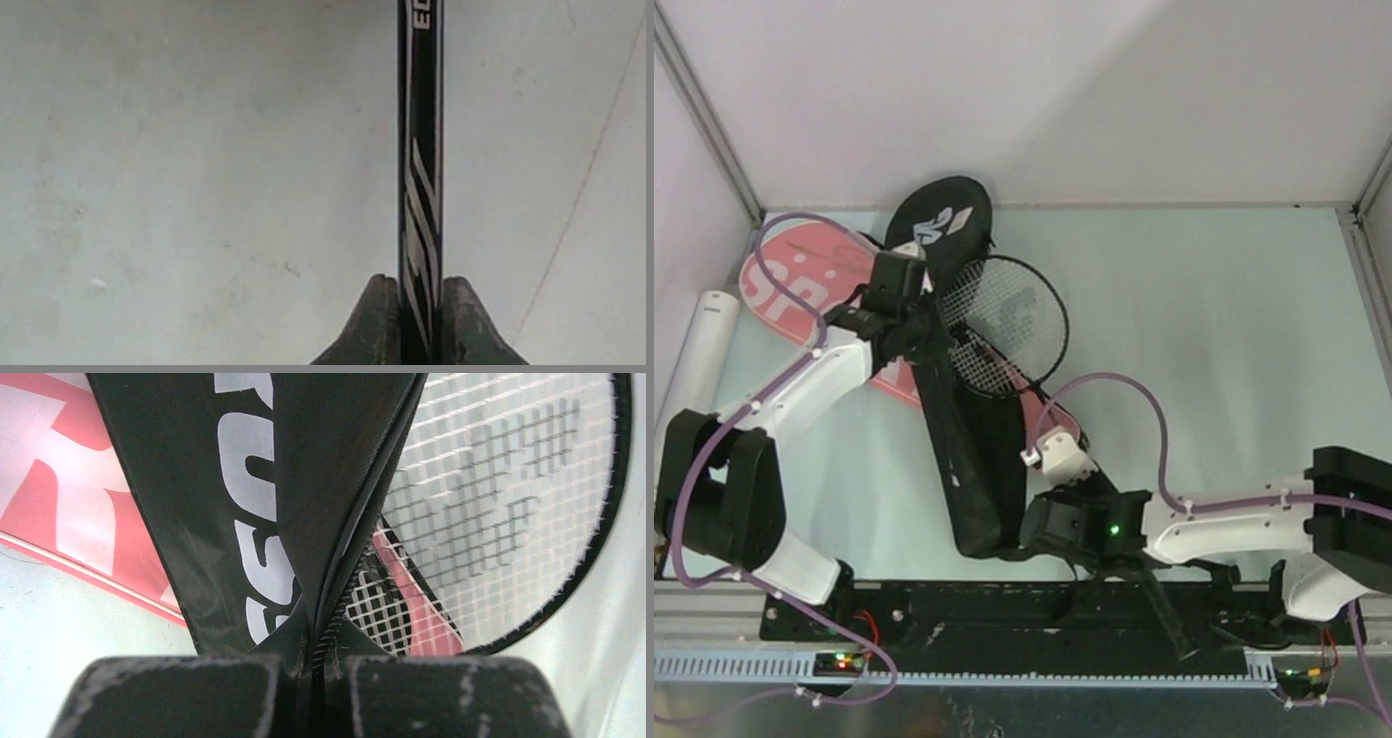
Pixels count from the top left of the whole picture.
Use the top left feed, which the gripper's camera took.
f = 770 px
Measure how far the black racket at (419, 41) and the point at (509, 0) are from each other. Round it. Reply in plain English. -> roughly 11 centimetres
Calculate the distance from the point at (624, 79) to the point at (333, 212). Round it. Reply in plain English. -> They're about 9 centimetres apart.
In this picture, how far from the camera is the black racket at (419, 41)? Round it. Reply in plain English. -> Approximately 10 centimetres.
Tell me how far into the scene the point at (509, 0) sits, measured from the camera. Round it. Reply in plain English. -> The depth is 20 centimetres.
